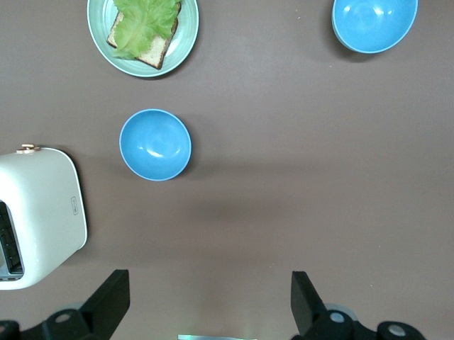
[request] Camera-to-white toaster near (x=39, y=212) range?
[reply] 45.4 centimeters
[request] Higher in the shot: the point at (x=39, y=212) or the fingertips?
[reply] the point at (x=39, y=212)
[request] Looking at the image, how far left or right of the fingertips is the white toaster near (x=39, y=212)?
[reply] left: 30.7 centimeters
